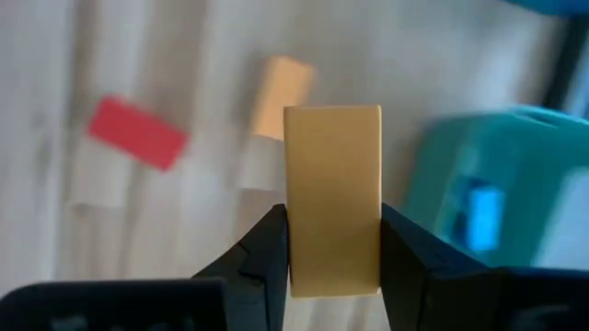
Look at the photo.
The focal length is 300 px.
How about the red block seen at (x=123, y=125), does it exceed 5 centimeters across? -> No
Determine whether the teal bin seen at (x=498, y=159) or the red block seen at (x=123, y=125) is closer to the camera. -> red block
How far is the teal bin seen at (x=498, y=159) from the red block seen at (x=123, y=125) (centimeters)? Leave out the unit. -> 34.6
